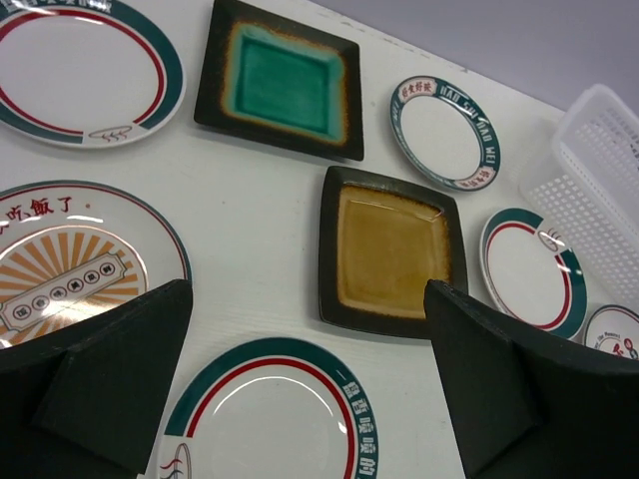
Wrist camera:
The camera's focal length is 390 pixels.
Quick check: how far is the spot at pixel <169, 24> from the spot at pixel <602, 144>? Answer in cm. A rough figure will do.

Best guess: 72 cm.

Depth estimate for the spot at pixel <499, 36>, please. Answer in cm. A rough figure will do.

Close to 62 cm.

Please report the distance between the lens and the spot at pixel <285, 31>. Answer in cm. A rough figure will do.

That's 51 cm.

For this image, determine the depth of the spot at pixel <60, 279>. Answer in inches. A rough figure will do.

That's 13 in.

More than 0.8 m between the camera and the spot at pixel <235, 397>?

no

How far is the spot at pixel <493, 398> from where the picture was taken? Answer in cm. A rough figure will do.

9 cm from the camera.

